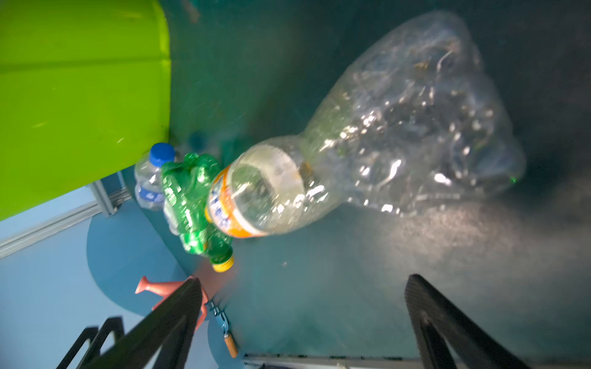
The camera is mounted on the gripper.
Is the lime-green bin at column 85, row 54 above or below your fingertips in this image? The lime-green bin at column 85, row 54 appears above the fingertips in the image.
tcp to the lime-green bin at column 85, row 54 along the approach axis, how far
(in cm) Projected onto the approach axis, the distance from the fingertips to the lime-green bin at column 85, row 54 comes to 13.6 cm.
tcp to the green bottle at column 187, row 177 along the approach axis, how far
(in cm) Projected onto the approach axis, the distance from the fingertips to the green bottle at column 187, row 177 comes to 12.7 cm.
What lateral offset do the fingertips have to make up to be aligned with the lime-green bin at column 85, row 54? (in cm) Relative to the jaws, the side-to-side position of the lime-green bin at column 85, row 54 is 17.4 cm left.
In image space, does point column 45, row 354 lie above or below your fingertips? Point column 45, row 354 appears below the fingertips in the frame.
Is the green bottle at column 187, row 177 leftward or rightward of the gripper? Aligning the TCP with the green bottle at column 187, row 177 requires a shift to the left.
